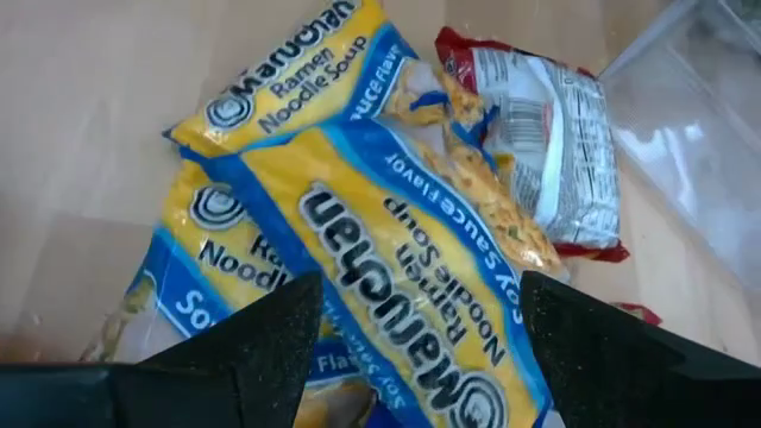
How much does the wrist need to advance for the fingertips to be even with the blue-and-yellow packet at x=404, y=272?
Something like 2.2 cm.
